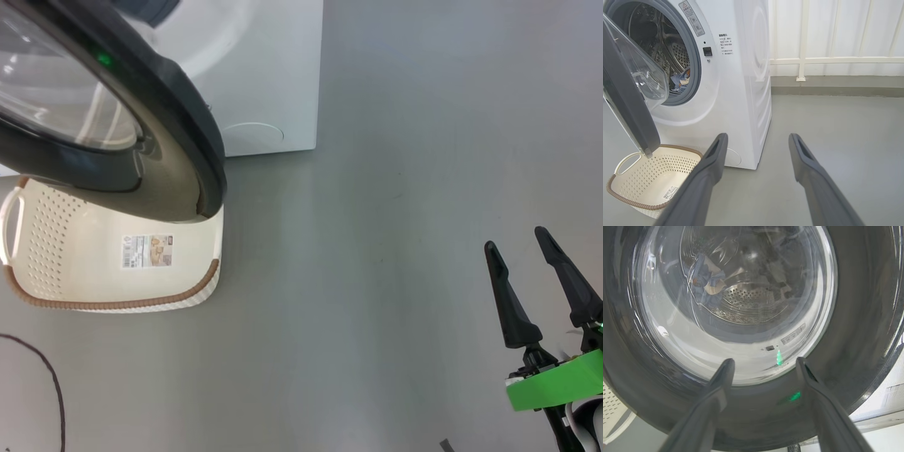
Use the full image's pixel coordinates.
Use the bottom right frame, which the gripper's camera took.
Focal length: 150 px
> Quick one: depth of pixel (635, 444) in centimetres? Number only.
42.7
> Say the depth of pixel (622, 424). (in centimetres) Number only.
30.7
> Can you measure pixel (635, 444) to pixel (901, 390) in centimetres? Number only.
245.5
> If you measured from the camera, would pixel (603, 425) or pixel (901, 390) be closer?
pixel (603, 425)
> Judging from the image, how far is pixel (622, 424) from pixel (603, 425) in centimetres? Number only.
4.5
